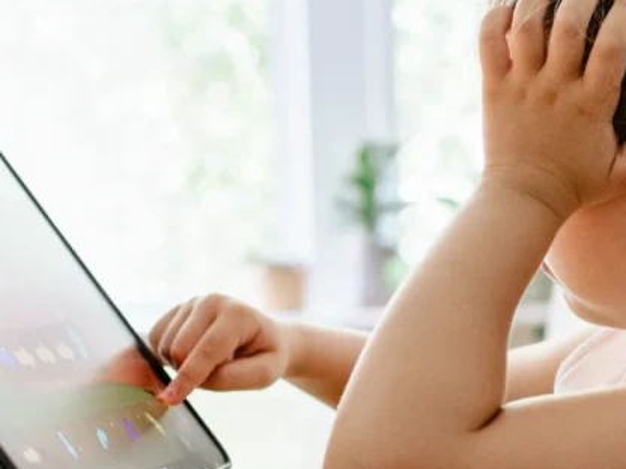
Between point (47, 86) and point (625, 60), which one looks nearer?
point (625, 60)

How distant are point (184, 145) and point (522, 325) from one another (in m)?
0.73

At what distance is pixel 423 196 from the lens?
246 centimetres

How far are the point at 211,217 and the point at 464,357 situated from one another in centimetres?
185

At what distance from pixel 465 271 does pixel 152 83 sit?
73.4 inches

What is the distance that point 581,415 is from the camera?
691mm

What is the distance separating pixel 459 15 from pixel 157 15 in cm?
56

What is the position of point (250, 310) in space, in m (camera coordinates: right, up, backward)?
(-0.04, -0.05, -0.97)

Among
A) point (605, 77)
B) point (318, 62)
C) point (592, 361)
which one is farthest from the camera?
point (318, 62)

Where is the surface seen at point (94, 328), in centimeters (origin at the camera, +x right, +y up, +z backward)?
(-13, -6, -83)

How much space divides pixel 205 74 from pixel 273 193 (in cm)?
25

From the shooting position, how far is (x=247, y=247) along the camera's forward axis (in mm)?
2550

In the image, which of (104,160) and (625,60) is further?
(104,160)

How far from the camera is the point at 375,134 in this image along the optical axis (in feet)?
8.13

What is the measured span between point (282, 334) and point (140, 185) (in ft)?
5.20

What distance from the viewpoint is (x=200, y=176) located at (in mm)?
2536

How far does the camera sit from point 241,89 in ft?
8.31

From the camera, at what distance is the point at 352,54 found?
2.44 metres

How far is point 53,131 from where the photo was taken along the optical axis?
254 cm

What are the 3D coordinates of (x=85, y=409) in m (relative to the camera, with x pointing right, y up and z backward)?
(-0.12, -0.09, -0.73)

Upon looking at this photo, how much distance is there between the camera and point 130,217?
8.37 feet

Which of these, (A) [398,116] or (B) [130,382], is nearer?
(B) [130,382]

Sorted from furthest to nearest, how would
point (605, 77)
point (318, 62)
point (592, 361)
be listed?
point (318, 62)
point (592, 361)
point (605, 77)
